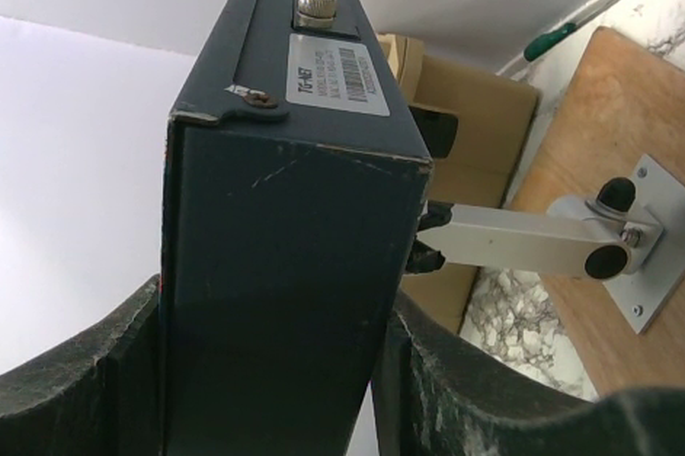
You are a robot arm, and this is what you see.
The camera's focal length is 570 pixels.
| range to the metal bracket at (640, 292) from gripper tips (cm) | 36.2 |
